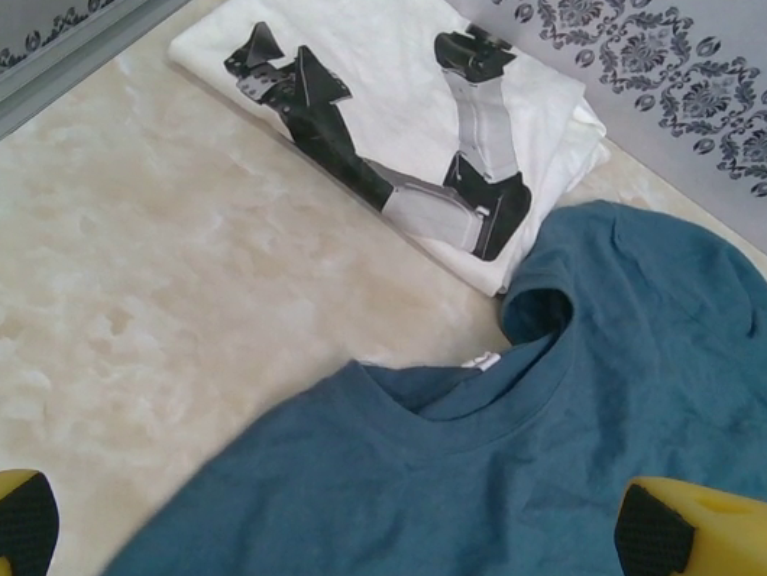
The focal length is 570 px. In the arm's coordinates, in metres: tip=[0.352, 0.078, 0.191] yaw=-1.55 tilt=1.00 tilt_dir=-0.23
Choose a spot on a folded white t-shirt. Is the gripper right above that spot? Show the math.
Folded white t-shirt: pixel (411, 89)
Going straight down, the gripper lands at: (179, 563)
Offset right in the picture: about 0.114 m
Offset up in the picture: about 0.300 m
Picture right, in the arm's axes = (cos(yaw), sin(yaw)) = (cos(-1.55), sin(-1.55)) = (0.021, -1.000)
Picture up, in the arm's axes = (-sin(yaw), cos(yaw)) = (1.000, 0.021)
Move = offset right * picture right + offset up * picture up = 0.114 * (0.021, -1.000) + 0.300 * (1.000, 0.021) = (0.302, -0.108) m
Target = tip + move = (0.352, 0.078) + (0.302, -0.108) = (0.654, -0.030) m
Distance to move = sqrt(0.302^2 + (-0.108)^2) = 0.321 m
Lined up (within 0.02 m)? 0.321 >= 0.02, so no
